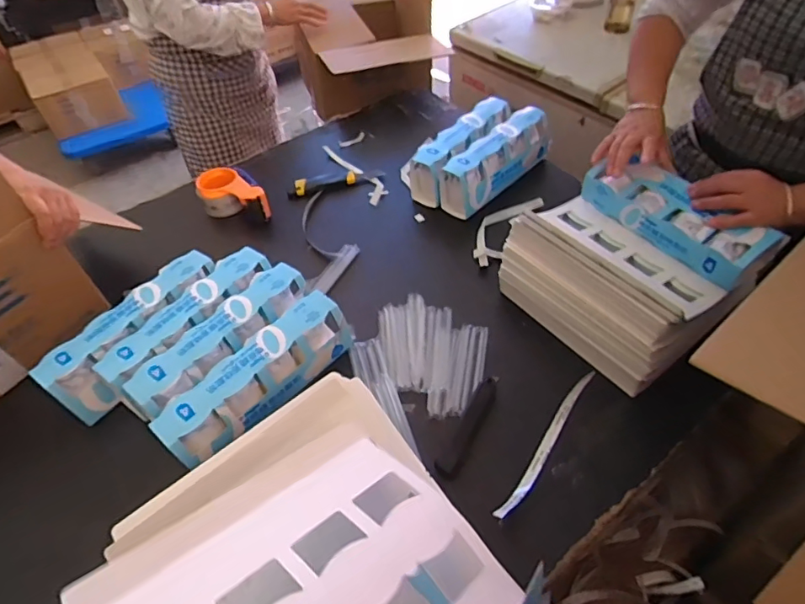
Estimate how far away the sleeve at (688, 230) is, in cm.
80.8
